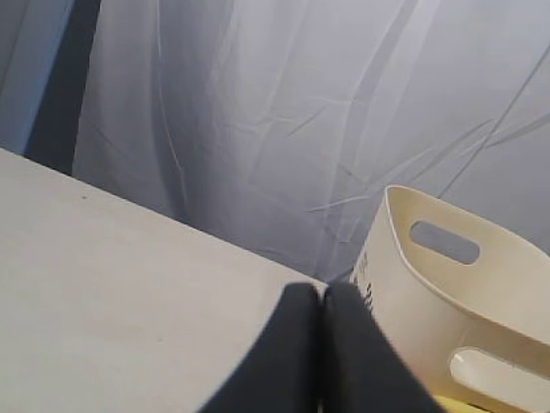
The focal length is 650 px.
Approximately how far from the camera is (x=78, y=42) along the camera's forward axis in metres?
1.009

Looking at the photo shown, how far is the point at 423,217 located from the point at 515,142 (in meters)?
0.218

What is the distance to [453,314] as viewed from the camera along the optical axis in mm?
427

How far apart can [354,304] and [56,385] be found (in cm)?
37.5

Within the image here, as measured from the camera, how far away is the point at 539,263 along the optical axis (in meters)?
0.624

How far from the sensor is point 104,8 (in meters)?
0.915

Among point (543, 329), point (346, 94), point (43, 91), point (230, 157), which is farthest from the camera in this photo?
point (43, 91)

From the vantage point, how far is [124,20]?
0.912m

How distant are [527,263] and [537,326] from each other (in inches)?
2.86

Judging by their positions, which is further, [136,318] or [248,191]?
[248,191]

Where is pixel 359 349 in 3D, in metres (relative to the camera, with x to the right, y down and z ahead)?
(0.012, 0.020, 0.092)

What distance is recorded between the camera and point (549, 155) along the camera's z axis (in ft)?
2.580

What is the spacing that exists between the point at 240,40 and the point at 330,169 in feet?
0.653

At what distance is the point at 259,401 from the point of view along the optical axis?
8.0cm

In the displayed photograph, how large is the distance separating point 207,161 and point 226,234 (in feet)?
0.347

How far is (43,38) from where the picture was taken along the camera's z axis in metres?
1.037

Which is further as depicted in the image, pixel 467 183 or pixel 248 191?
pixel 248 191

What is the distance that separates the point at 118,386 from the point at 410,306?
0.663 feet

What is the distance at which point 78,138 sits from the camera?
3.357ft

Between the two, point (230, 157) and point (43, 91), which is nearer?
point (230, 157)

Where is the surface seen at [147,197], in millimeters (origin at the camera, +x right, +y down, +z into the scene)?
(-193, -15, 1017)

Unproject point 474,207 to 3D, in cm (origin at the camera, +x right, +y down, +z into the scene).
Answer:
(25.3, 0.2, 82.5)

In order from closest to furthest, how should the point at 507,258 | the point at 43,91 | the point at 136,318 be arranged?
the point at 136,318 < the point at 507,258 < the point at 43,91
